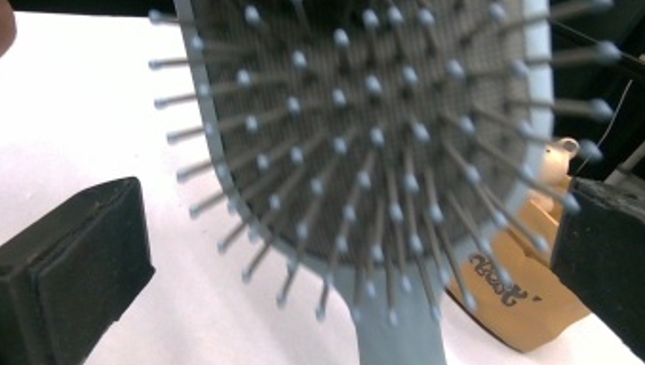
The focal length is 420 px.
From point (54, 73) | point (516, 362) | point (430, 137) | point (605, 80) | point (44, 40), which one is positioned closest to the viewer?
point (430, 137)

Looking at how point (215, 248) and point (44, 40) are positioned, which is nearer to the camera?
point (215, 248)

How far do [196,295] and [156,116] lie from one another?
15.4cm

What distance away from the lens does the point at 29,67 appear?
29.3 cm

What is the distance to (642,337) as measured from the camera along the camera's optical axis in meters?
0.072

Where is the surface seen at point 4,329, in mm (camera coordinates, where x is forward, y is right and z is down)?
(53, -42, 19)

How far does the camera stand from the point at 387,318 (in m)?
0.102

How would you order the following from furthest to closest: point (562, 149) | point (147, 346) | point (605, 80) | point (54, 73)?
point (605, 80) → point (54, 73) → point (562, 149) → point (147, 346)

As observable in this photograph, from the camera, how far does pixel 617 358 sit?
24.8 centimetres

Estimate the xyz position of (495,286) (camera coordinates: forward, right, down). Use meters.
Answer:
(0.218, 0.090, 0.054)

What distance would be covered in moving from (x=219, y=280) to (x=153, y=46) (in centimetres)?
26.7

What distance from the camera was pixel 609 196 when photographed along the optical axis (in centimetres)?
7.7

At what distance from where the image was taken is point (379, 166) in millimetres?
88

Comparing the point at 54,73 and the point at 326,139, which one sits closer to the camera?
the point at 326,139

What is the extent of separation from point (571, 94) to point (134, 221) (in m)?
1.749

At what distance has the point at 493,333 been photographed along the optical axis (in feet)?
0.748

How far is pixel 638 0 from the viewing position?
1261mm

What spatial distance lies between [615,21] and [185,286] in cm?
160.3

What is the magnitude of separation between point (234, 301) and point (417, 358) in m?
0.114

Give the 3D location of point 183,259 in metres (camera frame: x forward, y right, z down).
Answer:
(0.206, -0.070, 0.039)

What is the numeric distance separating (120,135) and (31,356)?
235mm

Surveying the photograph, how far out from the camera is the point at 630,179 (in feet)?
4.688

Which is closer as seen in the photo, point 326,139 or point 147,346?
point 326,139
